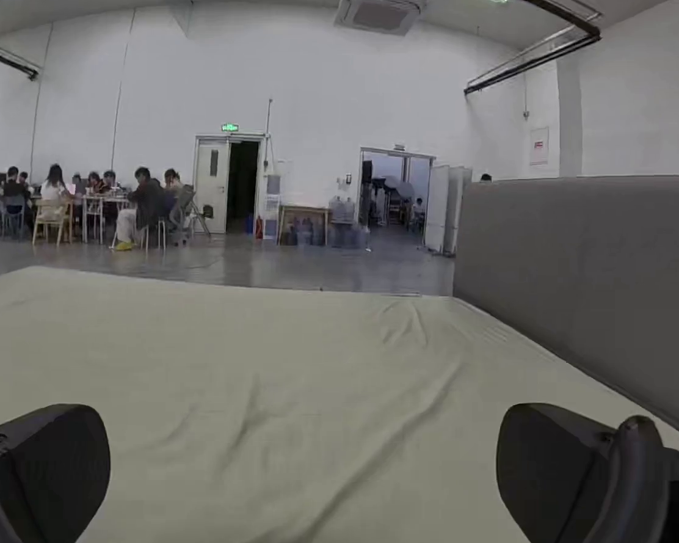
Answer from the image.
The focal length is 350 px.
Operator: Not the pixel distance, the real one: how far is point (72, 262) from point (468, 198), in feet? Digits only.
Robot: 13.6
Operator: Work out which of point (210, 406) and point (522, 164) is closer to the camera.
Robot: point (210, 406)
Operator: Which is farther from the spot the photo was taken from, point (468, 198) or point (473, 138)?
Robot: point (473, 138)
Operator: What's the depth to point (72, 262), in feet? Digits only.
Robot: 10.8
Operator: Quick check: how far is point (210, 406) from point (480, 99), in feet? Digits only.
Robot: 29.0
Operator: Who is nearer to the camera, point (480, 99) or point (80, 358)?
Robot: point (80, 358)
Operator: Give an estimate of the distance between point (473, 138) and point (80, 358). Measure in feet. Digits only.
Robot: 28.0
